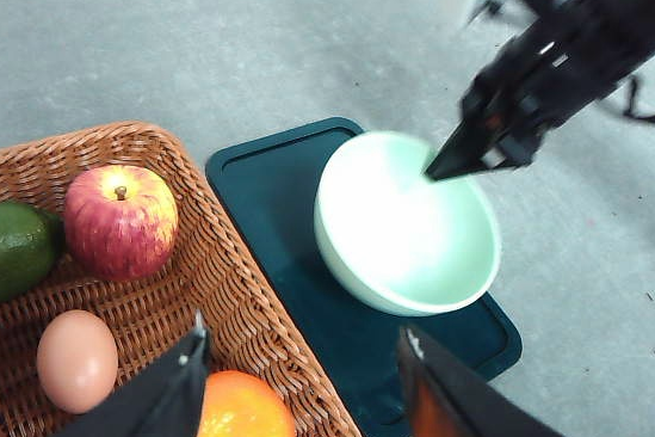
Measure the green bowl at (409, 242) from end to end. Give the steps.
Actual size ≈ 14.2 cm
Opposite edges: (325, 168), (484, 293)
Apparent size = √((484 − 325)² + (293 − 168)²) = 202 px
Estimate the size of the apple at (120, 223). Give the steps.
Actual size ≈ 7.5 cm
Opposite edges: (120, 165), (120, 279)
Apparent size = 279 − 165 = 114 px
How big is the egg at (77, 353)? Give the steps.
Actual size ≈ 5.7 cm
Opposite edges: (69, 412), (84, 311)
Apparent size = √((84 − 69)² + (412 − 311)²) = 102 px
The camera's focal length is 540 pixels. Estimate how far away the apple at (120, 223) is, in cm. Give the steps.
Distance from the camera = focal length × actual size ÷ apparent size = 540 × 7.5 ÷ 114 = 35.5 cm
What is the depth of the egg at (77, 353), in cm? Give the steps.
Distance from the camera = focal length × actual size ÷ apparent size = 540 × 5.7 ÷ 102 = 30.2 cm
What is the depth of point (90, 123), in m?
0.463
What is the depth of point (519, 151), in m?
0.363
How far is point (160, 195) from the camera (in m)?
0.349
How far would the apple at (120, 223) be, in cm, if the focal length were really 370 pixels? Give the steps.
Distance from the camera = focal length × actual size ÷ apparent size = 370 × 7.5 ÷ 114 = 24.3 cm
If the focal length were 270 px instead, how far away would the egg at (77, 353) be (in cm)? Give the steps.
Distance from the camera = focal length × actual size ÷ apparent size = 270 × 5.7 ÷ 102 = 15.1 cm
